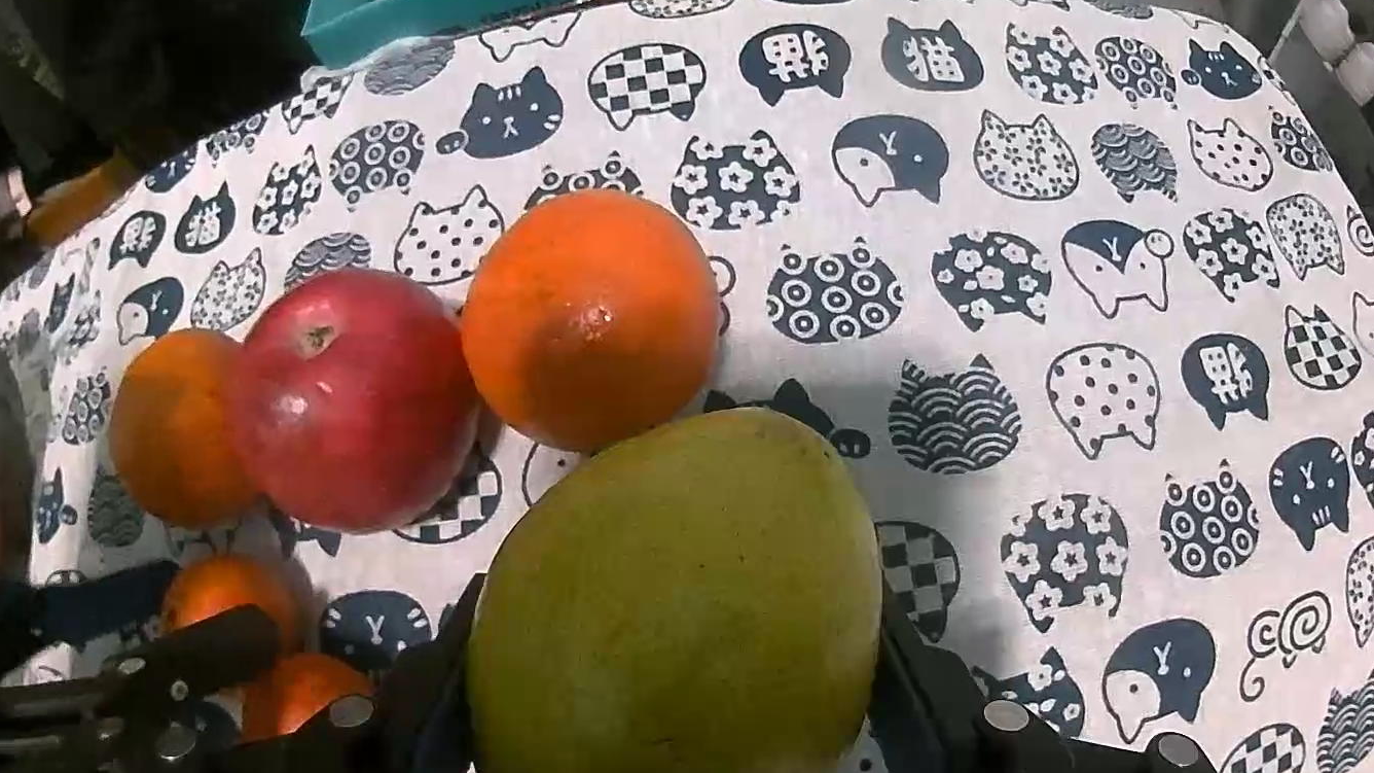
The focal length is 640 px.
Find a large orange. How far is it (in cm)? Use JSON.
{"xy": [588, 322], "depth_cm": 13.3}
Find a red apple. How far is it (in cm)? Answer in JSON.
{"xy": [354, 401], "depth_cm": 13.1}
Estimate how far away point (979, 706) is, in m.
0.074
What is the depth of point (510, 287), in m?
0.139
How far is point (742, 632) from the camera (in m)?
0.071
